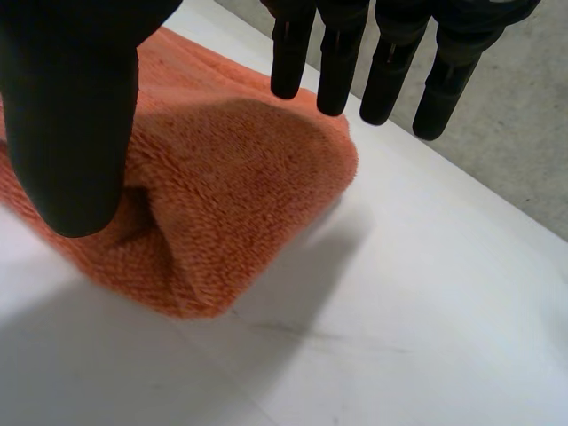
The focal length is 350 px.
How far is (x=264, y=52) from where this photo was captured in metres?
0.568

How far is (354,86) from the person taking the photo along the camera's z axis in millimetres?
594
